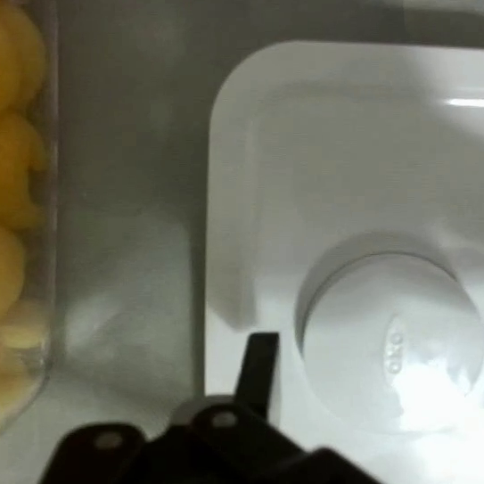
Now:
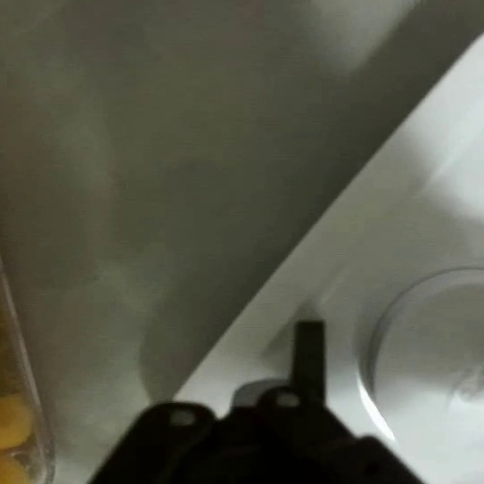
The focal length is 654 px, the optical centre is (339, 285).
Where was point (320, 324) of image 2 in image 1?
moved
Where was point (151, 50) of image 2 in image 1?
[252, 24]
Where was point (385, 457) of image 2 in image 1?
on the gripper
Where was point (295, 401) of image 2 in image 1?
on the gripper
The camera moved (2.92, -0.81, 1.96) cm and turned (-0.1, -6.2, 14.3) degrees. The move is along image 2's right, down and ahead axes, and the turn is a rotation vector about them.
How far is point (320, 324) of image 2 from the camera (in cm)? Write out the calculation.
Match in image 1: it moved, so can't triangulate
Estimated depth ≈ 15.5 cm
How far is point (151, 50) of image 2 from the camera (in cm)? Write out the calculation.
Match in image 1: (252, 24)
Lens distortion: small
With the camera's turn undone = (252, 24) rotated by (0.1, 6.2, -14.3) degrees = (262, 47)
Shift in x = 262 − 151 = 111 px
Pixels from centre = 262 − 339 = -77 px
Depth = (focal length × move right − pixels from centre × move ahead) / shift = (654 × 2.92 − (-77) × 1.96) / 111 = (1909.68 − (-150.92)) / 111 = 2060.6 / 111 = 18.6 cm
